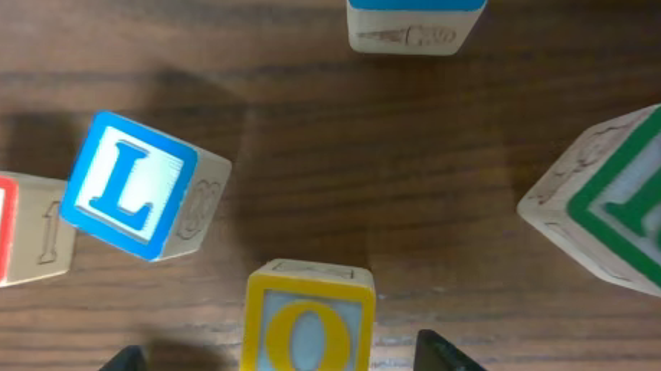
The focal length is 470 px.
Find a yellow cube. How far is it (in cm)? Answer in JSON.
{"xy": [308, 322], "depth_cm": 10.6}
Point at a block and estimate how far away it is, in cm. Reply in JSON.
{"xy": [146, 184], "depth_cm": 11.5}
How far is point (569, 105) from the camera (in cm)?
12.5
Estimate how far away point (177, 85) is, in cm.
14.7
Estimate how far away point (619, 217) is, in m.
0.094
